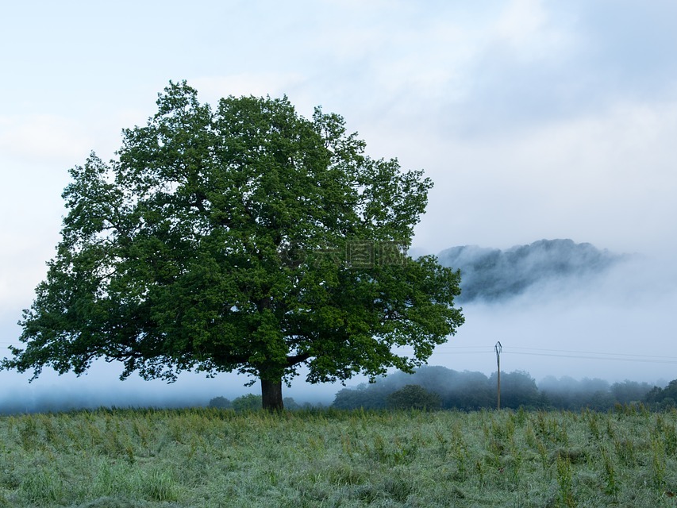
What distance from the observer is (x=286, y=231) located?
88.1 feet

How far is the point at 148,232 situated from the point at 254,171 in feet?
18.4

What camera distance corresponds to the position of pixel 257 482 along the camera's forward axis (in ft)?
40.4

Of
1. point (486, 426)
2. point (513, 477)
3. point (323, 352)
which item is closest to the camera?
point (513, 477)

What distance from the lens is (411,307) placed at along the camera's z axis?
27.0 m

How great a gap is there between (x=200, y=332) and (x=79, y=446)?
27.8 ft

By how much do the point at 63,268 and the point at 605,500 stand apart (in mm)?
24057

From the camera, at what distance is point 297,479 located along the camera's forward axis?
12371mm

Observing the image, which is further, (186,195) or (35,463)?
(186,195)

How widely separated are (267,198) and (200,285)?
4486mm

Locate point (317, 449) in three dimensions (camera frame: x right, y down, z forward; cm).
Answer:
(-52, 475, 1555)

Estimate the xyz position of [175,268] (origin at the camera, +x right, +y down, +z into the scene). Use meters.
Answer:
(-6.80, 0.61, 26.69)

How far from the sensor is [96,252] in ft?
89.8

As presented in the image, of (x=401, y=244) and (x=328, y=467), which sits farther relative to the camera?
(x=401, y=244)

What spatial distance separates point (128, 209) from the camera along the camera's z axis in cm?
2904

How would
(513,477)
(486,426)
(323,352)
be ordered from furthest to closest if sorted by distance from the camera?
(323,352) → (486,426) → (513,477)

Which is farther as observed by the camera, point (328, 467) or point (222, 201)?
point (222, 201)

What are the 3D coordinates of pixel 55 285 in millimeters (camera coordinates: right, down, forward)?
(-12411, 1375, 28194)

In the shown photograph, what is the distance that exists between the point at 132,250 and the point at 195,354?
5083 mm

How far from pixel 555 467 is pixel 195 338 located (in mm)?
15201

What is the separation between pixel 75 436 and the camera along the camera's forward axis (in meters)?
18.0

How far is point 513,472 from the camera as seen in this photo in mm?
12665

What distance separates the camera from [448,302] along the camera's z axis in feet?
93.8
